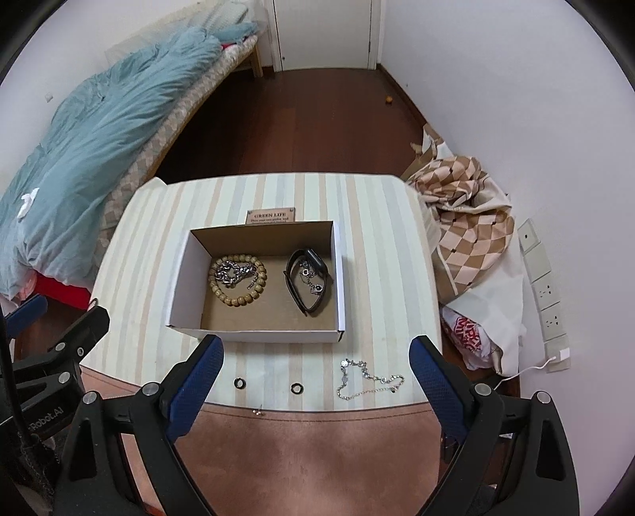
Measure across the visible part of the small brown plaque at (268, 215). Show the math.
Physical span ≈ 7.5 cm
Endpoints: (246, 217), (295, 214)
Apparent span = √((295 − 246)² + (217 − 214)²) = 49 px
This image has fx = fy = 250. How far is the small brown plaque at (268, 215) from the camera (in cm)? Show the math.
Distance = focal length × physical span / apparent span = 250 × 7.5 / 49 = 38.3 cm
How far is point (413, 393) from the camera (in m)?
0.244
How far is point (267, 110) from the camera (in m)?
1.320
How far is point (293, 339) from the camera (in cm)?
24.9
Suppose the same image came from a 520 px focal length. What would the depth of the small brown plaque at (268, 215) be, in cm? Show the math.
Distance = focal length × physical span / apparent span = 520 × 7.5 / 49 = 79.6 cm
